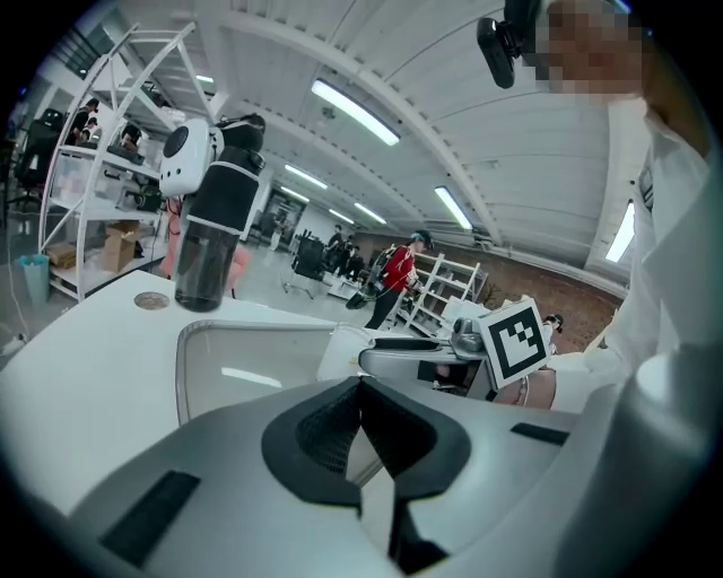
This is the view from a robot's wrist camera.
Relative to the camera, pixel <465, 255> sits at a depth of 387.0 cm.
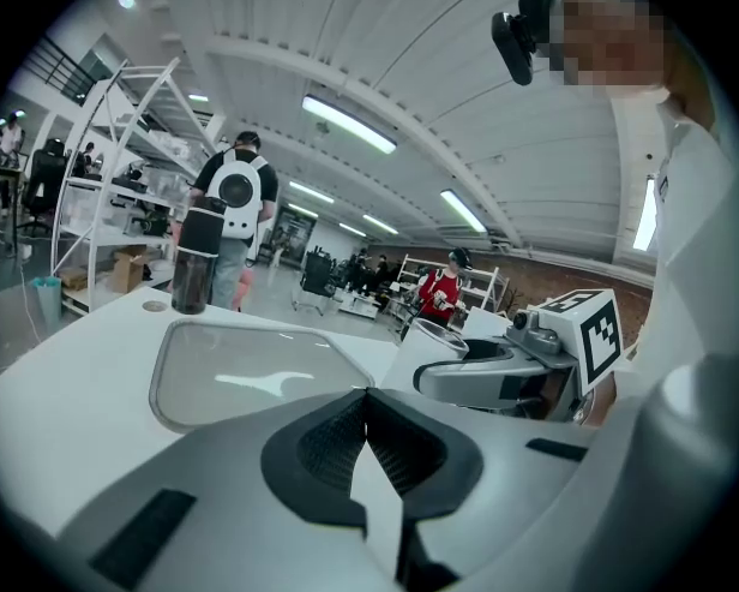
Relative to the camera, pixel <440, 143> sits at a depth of 181.2 cm.
